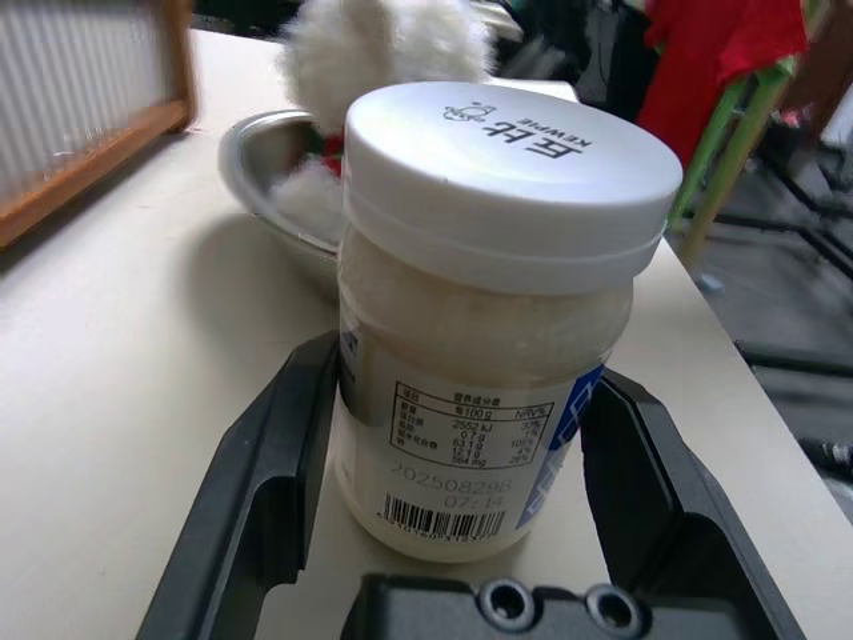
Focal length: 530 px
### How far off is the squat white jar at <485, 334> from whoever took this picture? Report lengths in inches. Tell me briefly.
Looking through the camera, the squat white jar at <485, 334> is about 3.0 inches away.

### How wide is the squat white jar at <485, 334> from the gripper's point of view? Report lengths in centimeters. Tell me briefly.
The squat white jar at <485, 334> has a width of 4.6 centimeters.

